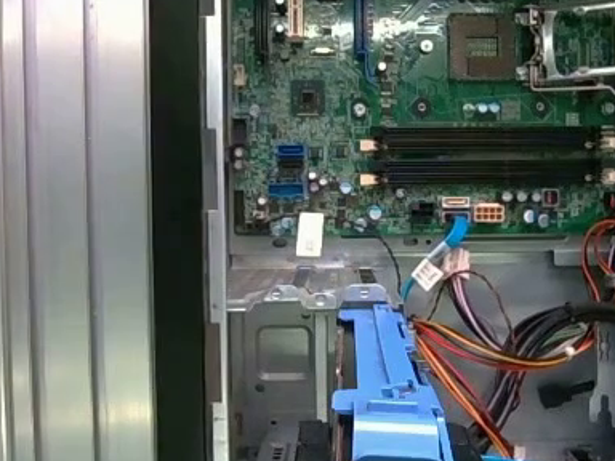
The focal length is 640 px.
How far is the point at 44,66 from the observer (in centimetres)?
42.2

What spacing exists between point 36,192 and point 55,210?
1.7 centimetres

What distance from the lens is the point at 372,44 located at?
1.293 feet

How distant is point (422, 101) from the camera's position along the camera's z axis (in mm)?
395

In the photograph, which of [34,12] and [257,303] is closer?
[257,303]

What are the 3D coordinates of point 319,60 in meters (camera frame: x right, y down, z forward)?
(0.008, -0.108, 0.396)

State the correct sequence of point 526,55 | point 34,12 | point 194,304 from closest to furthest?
point 194,304
point 526,55
point 34,12

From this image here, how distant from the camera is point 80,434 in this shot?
17.25 inches

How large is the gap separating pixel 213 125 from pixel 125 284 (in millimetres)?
212

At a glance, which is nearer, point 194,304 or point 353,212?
point 194,304

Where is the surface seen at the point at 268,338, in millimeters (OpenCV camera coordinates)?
(-25, 71, 422)

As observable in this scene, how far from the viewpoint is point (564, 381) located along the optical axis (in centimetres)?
41.4

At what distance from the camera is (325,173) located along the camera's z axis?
0.40 m

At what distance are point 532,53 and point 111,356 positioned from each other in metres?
0.34

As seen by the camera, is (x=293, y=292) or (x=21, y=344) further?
(x=21, y=344)

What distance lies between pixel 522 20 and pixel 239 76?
18.2 cm

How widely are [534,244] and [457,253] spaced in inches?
2.09

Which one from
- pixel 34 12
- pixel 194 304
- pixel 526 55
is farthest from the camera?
pixel 34 12

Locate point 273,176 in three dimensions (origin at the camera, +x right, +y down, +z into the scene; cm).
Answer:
(-2.1, -3.4, 40.1)

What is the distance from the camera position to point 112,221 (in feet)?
1.40

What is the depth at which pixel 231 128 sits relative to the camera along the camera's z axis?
15.59 inches

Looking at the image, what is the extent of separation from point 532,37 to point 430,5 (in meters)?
0.07

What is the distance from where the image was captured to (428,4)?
0.39 m
